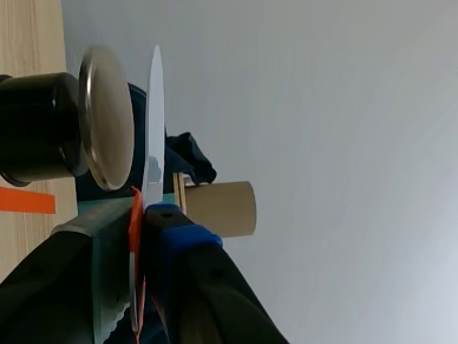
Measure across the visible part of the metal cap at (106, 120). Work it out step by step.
True size ≈ 4.7 cm
Edges: (101, 46), (111, 190)
Size in pixels = √((111 − 101)² + (190 − 46)²) = 144 px
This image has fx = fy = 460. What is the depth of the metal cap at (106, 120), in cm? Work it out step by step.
Distance from the camera = focal length × true size / size in pixels = 460 × 4.7 / 144 = 15.0 cm
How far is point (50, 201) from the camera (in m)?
0.462
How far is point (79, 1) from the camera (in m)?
0.935
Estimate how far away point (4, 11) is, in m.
0.406
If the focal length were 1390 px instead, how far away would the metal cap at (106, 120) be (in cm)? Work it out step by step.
Distance from the camera = focal length × true size / size in pixels = 1390 × 4.7 / 144 = 45.4 cm
